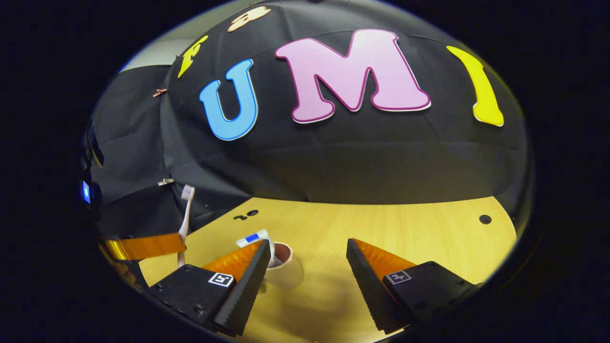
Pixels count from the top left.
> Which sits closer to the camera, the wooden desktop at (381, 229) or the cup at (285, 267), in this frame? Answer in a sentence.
The cup is nearer the lens.
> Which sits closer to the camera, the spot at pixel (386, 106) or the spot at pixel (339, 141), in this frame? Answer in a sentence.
The spot at pixel (386, 106) is nearer the lens.
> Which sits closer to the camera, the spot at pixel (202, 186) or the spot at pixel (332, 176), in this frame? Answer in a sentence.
The spot at pixel (332, 176) is nearer the lens.
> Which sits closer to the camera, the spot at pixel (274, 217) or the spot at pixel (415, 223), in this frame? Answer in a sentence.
The spot at pixel (415, 223) is nearer the lens.
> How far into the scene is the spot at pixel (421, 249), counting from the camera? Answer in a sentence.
It's 0.219 m away.
